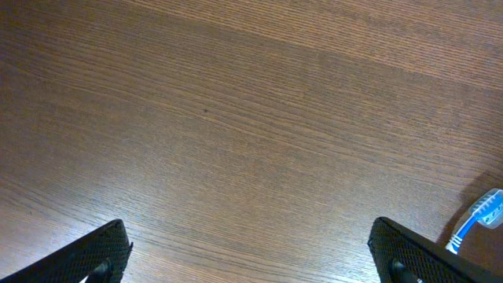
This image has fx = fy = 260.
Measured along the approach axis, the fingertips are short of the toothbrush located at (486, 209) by 12.5 cm.
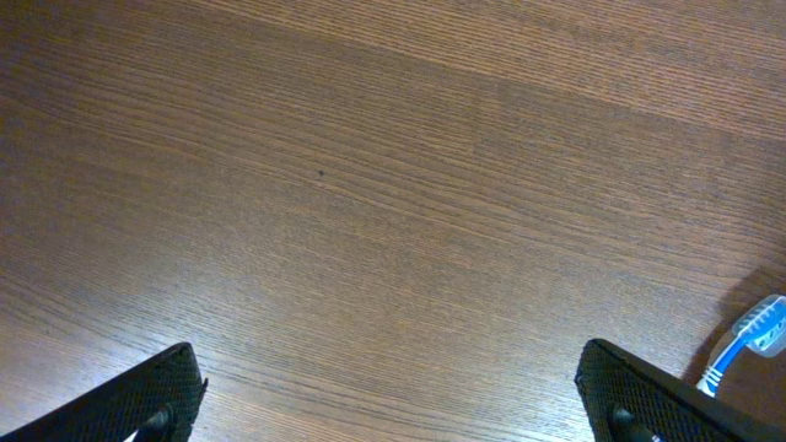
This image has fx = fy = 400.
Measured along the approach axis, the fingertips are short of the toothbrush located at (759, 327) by 12.5 cm.
